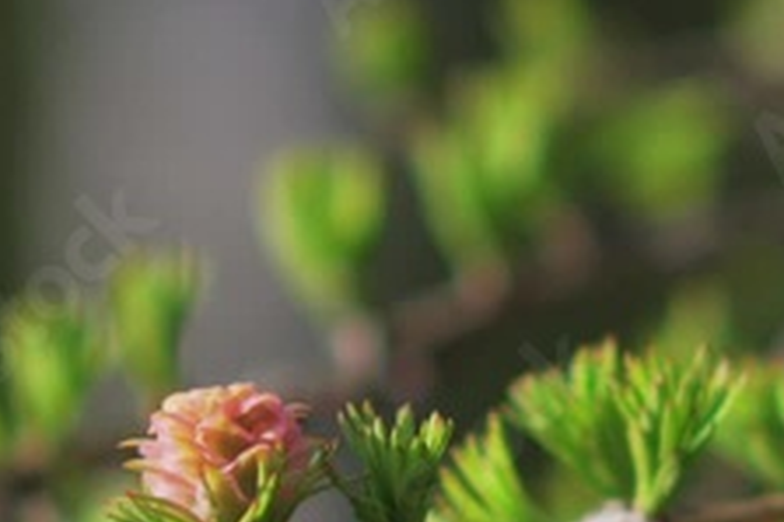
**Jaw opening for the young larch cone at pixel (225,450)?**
0.4 inches

